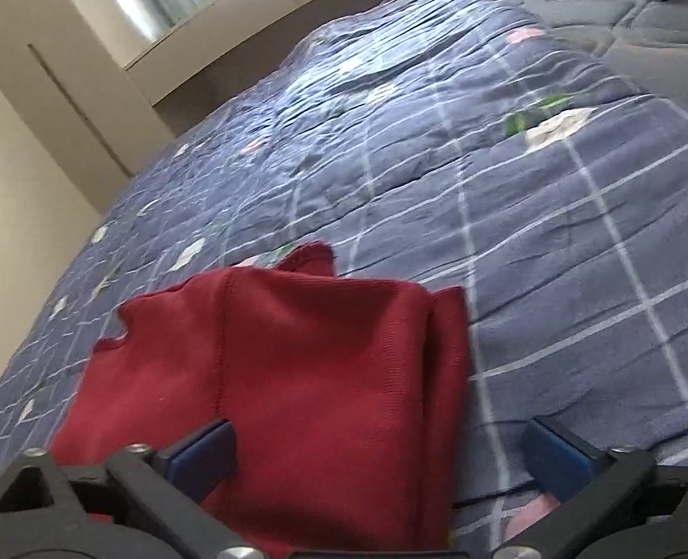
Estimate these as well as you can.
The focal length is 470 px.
depth of the point at 33,182	1606 mm
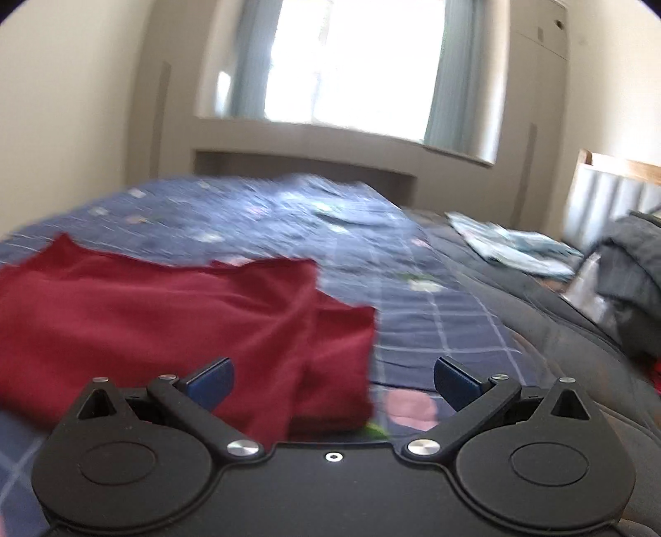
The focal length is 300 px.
depth of the point at 466,245	849 mm
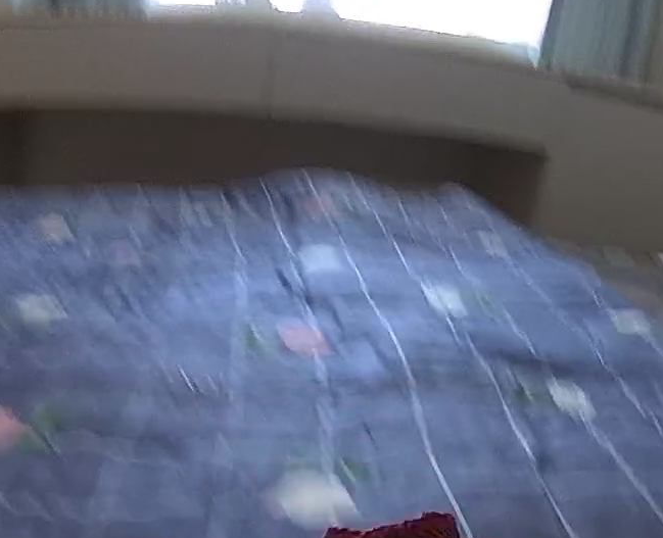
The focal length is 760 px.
depth of the point at 197,196	1178 mm
